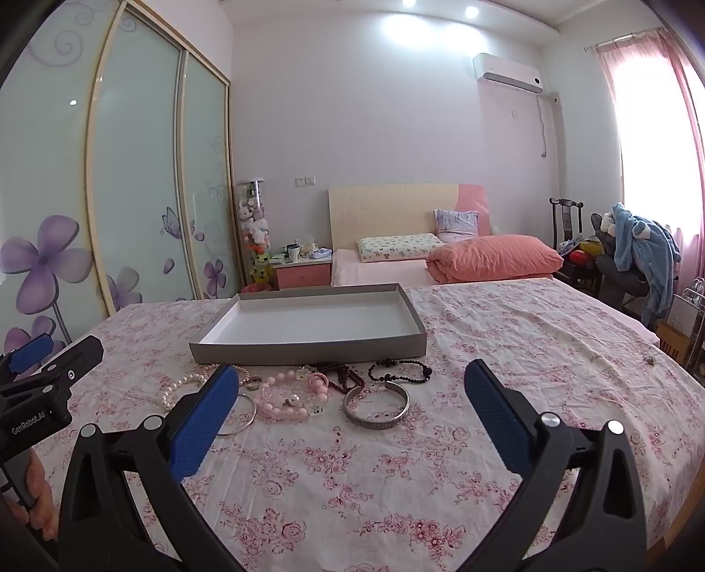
- Camera distance of point [203, 247] (centimetres)? A rough figure will do. Digits only.
= 172
- Camera distance of point [283, 145] (centimetres)? A rough figure will do. Digits only.
= 215
- Camera distance of point [334, 354] (centimetres)? A rough figure will do. Digits only.
= 33
